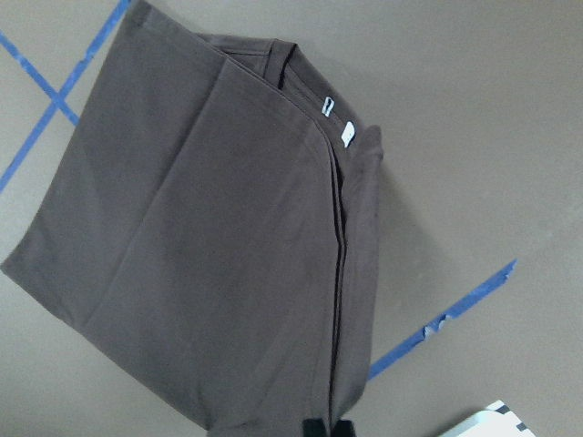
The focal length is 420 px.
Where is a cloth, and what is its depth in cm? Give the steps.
Position in the image: (201, 238)
Edges: (151, 390), (312, 65)
Apparent span = √((312 - 151)² + (390 - 65)²) = 363 px
Real span ≈ 35.7 cm
Depth = focal length × real span / apparent span = 420 × 35.7 / 363 = 41.3 cm
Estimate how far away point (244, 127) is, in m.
0.36
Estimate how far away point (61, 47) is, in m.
0.41
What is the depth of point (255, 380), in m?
0.39
